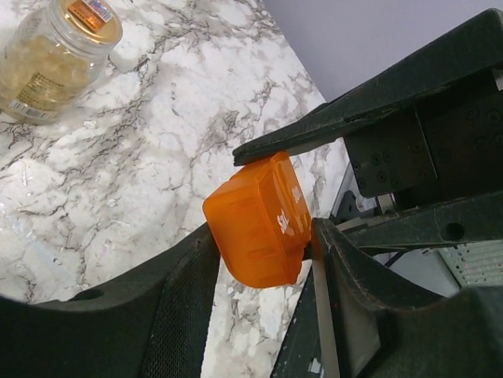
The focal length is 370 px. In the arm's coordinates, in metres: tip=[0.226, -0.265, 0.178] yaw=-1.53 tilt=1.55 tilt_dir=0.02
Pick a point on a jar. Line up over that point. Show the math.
Jar: at (55, 54)
Spot straight below the gripper: (266, 225)
Gap right in the image ≈ -0.087 m
Gap up in the image ≈ 0.113 m
Image right, in the arm's axes = (cos(yaw), sin(yaw)) = (cos(-1.53), sin(-1.53)) = (0.041, -0.999)
Image up, in the arm's axes = (-sin(yaw), cos(yaw)) = (0.999, 0.041)
Move = gap right * image right + gap up * image up = -0.087 * (0.041, -0.999) + 0.113 * (0.999, 0.041) = (0.109, 0.092) m
Target = tip + move = (0.226, -0.265) + (0.109, 0.092) = (0.335, -0.173) m
Distance to move = sqrt(0.109^2 + 0.092^2) = 0.143 m
Lined up to begin with (within 0.02 m)? 0.143 >= 0.02, so no
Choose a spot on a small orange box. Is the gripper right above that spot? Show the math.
Small orange box: at (258, 219)
Spot straight below the gripper: (266, 225)
Gap right in the image ≈ -0.016 m
Gap up in the image ≈ -0.009 m
Image right, in the arm's axes = (cos(yaw), sin(yaw)) = (cos(-1.53), sin(-1.53)) = (0.041, -0.999)
Image up, in the arm's axes = (-sin(yaw), cos(yaw)) = (0.999, 0.041)
Move = gap right * image right + gap up * image up = -0.016 * (0.041, -0.999) + (-0.009) * (0.999, 0.041) = (-0.010, 0.016) m
Target = tip + move = (0.226, -0.265) + (-0.010, 0.016) = (0.216, -0.249) m
Distance to move = sqrt((-0.010)^2 + 0.016^2) = 0.019 m
Lined up (within 0.02 m)? 0.019 < 0.02, so yes
